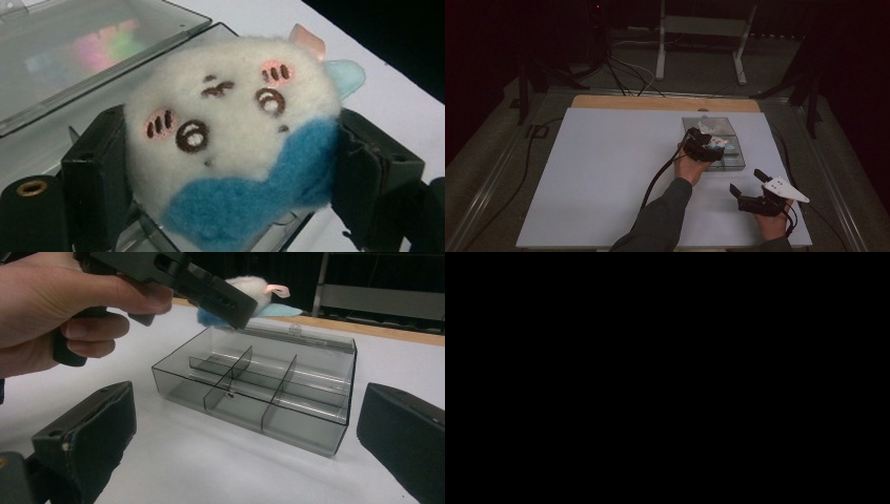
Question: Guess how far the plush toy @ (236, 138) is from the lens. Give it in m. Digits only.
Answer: 0.070

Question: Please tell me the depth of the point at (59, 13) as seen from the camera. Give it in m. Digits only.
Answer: 0.246

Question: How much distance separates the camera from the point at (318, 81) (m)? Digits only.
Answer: 0.078

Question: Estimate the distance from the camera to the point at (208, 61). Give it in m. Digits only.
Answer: 0.077

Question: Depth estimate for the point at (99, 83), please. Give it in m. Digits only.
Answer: 0.170

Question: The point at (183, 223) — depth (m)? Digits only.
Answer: 0.075

